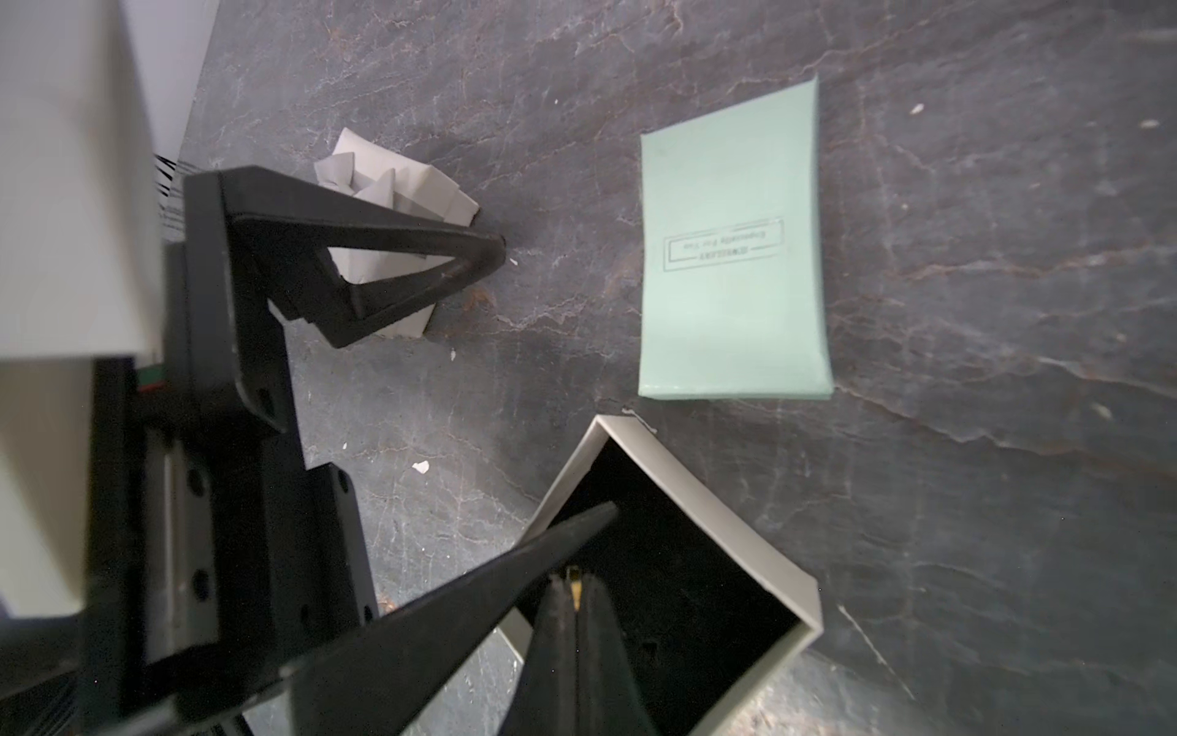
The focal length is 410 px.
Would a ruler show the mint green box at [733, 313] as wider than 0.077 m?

no

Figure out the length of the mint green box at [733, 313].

0.079 m

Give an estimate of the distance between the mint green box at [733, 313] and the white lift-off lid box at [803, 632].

0.074 m

